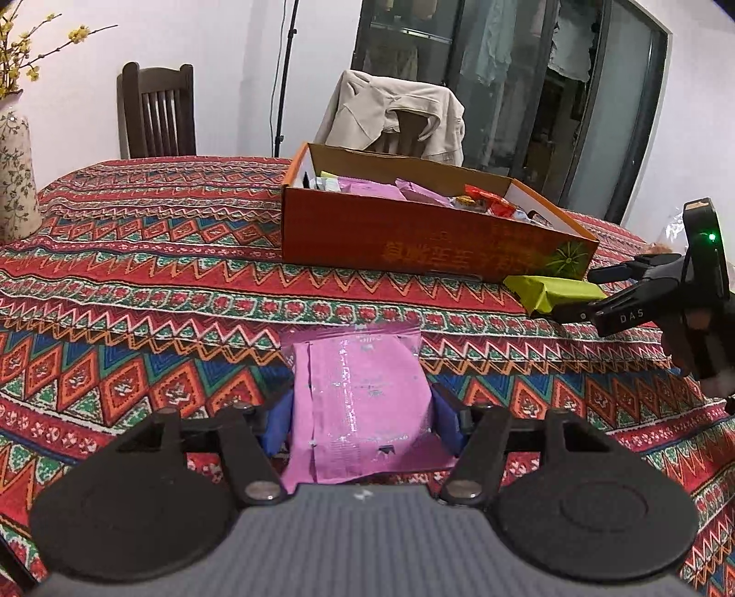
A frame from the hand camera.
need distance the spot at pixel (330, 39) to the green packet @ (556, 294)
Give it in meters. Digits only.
1.799
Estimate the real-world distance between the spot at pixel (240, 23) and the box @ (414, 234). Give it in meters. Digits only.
1.698
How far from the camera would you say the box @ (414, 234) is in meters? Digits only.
0.280
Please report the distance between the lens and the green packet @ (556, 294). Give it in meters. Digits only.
0.281
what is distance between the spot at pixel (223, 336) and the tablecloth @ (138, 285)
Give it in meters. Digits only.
0.101
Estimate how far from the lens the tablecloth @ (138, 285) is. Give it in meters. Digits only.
0.232
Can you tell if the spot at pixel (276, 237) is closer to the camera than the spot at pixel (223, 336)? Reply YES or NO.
NO
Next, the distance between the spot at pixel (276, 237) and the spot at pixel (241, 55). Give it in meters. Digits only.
1.669
